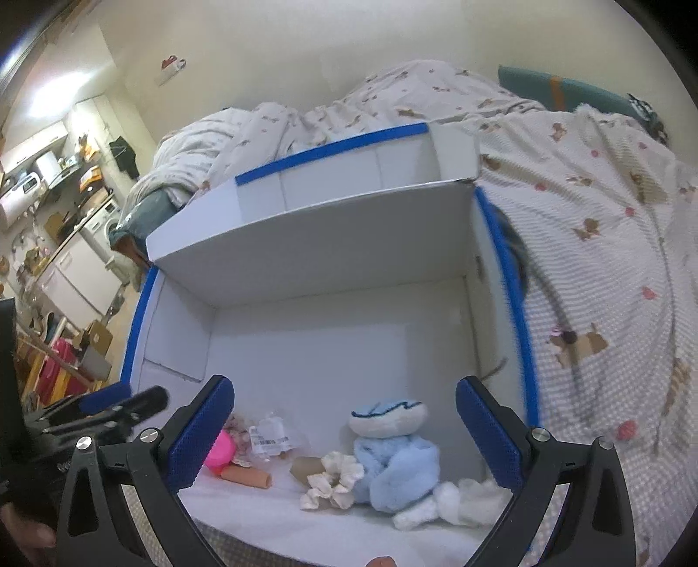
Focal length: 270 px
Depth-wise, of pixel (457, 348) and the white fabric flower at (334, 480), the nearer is the white fabric flower at (334, 480).
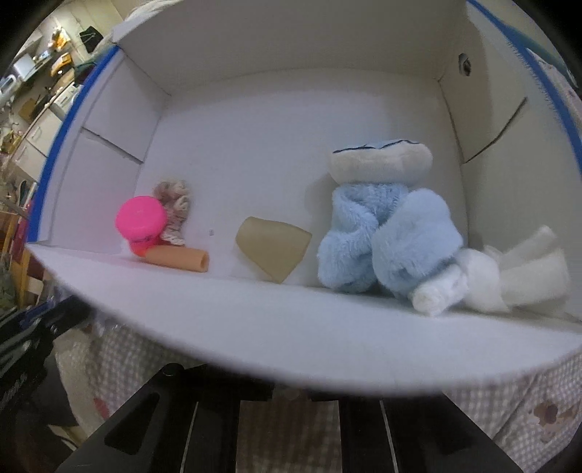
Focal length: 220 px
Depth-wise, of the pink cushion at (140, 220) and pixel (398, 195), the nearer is pixel (398, 195).
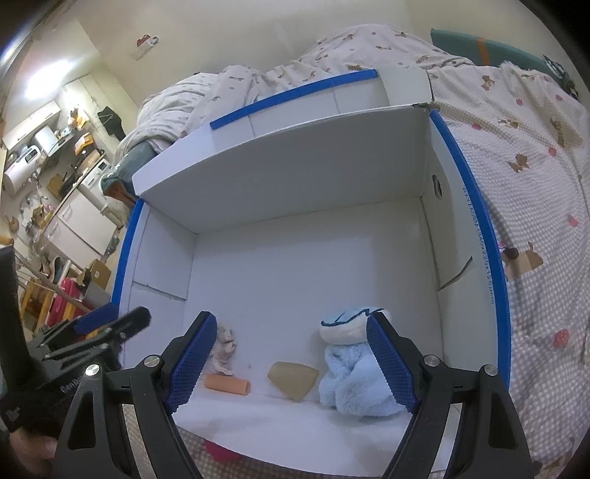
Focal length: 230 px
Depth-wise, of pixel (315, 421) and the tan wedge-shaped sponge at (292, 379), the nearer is pixel (315, 421).
